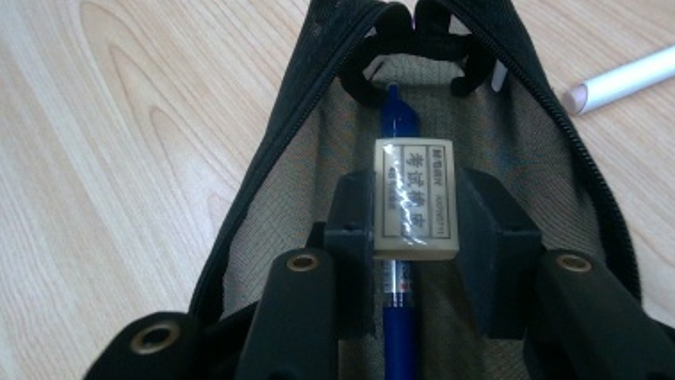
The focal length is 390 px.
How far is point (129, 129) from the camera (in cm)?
19.0
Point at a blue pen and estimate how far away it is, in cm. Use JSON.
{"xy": [398, 329], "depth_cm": 13.8}
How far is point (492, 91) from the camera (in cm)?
17.4
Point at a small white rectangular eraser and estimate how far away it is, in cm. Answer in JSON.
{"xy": [415, 197], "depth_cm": 9.5}
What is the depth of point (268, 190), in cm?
16.8
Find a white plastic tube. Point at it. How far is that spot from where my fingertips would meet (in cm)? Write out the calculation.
Where the fingertips would meet: at (407, 207), depth ≈ 11.2 cm
White plastic tube: at (663, 63), depth ≈ 16.0 cm
Ahead = object depth - fingertip depth = 16.0 - 11.2 = 4.8 cm
Right of the fingertips ≈ 11.1 cm
Down from the fingertips ≈ -5.7 cm
Distance = √(ahead² + right² + down²) = √(4.8² + 11.1² + (-5.7)²) = 13.4 cm
